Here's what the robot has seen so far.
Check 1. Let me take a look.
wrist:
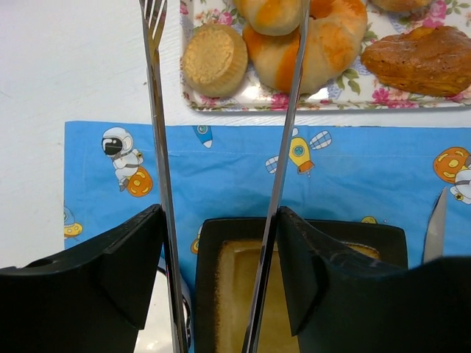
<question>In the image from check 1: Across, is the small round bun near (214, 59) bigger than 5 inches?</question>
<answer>No.</answer>
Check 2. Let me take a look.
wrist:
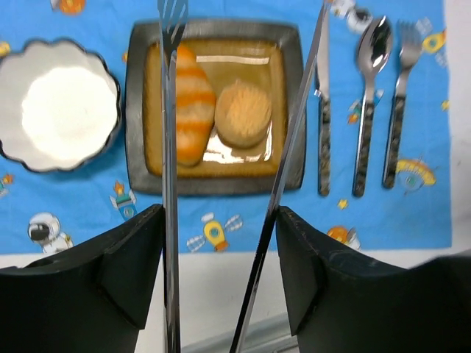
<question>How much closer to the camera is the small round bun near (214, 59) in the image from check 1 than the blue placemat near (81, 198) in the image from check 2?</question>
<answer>2.8 inches.</answer>
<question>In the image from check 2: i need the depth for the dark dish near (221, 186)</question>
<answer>About 12.8 inches.</answer>
